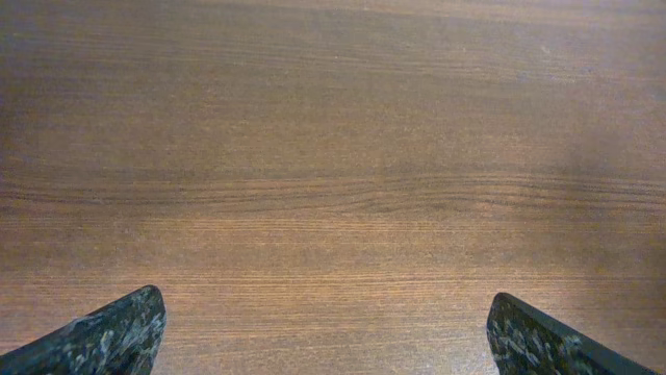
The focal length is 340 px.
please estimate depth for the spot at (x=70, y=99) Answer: Approx. 33 centimeters.
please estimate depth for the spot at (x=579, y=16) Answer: Approx. 48 centimeters.
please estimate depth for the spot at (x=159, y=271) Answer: Approx. 27 centimeters.
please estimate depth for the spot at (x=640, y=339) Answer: Approx. 29 centimeters.
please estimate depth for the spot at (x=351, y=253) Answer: Approx. 29 centimeters.
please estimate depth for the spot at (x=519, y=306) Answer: Approx. 8 centimeters.
